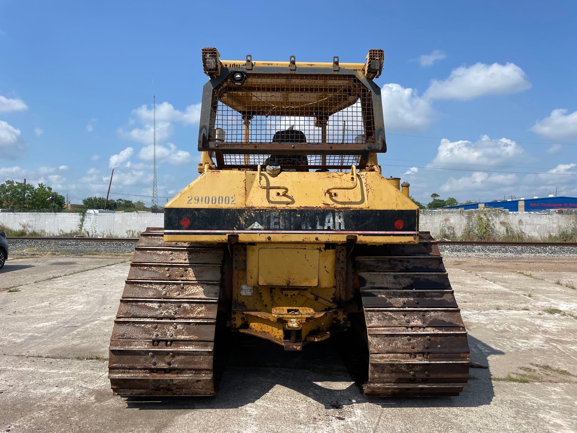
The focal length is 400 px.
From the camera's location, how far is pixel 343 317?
383cm

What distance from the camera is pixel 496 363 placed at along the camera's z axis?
4.47 meters

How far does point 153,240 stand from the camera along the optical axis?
403 centimetres

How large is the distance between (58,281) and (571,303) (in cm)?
1111

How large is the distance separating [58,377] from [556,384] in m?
4.88

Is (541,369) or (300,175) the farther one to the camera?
(541,369)

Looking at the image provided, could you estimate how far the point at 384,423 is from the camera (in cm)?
310

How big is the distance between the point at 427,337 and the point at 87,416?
9.15 ft

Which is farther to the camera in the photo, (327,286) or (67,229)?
(67,229)

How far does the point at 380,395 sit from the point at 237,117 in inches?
118

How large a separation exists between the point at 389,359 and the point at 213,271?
168 centimetres

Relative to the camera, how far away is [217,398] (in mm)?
3486

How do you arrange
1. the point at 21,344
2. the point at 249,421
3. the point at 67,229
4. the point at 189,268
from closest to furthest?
the point at 249,421 → the point at 189,268 → the point at 21,344 → the point at 67,229

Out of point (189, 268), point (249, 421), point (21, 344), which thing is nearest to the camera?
point (249, 421)

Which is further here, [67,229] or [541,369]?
[67,229]

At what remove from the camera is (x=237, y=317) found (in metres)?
3.76

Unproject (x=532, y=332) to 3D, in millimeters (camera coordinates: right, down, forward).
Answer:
(3456, 1651, 5680)

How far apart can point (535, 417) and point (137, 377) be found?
317 cm

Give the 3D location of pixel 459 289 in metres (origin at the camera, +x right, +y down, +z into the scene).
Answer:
(3.83, 1.63, 8.98)

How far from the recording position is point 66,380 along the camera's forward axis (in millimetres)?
3900

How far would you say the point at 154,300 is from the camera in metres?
3.45

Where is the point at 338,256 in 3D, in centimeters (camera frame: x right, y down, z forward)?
(46, 36, 368)

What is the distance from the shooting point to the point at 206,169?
11.2 feet
